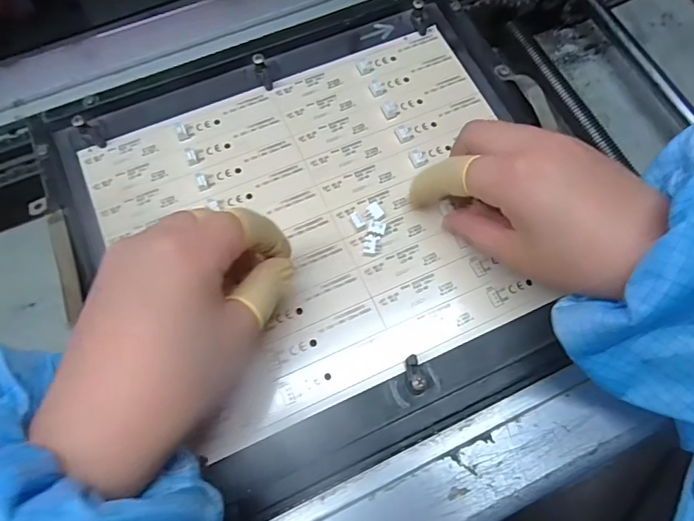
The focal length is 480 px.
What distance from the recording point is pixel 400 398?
25.8 centimetres

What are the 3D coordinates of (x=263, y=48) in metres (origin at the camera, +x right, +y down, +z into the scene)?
(-0.057, -0.146, 0.327)

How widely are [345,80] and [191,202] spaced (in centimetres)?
13.3

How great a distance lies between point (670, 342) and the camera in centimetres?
20.9

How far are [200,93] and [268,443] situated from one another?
228 mm

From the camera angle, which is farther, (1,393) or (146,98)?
(146,98)

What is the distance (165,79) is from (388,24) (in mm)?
161

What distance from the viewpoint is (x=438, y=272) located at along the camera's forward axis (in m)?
0.28

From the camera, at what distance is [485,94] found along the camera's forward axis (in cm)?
32.4

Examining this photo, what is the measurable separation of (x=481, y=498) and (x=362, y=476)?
0.06 metres

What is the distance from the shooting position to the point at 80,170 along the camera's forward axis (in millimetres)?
299

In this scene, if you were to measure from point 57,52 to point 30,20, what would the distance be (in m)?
0.03

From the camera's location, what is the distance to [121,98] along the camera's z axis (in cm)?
30.9

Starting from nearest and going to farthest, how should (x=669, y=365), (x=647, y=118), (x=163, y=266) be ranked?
1. (x=163, y=266)
2. (x=669, y=365)
3. (x=647, y=118)

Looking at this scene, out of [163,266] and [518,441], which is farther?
[518,441]

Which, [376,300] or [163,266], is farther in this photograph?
[376,300]

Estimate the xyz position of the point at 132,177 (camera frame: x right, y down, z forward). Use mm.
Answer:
(-134, -52, 297)

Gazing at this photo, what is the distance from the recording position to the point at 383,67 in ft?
1.08

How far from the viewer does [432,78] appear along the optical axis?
0.33 metres

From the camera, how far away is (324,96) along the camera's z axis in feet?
1.06

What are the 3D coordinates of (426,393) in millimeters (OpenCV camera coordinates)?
(44, 72, 259)

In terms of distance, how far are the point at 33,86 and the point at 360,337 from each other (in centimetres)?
26.5

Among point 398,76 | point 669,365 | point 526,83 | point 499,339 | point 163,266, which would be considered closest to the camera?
point 163,266
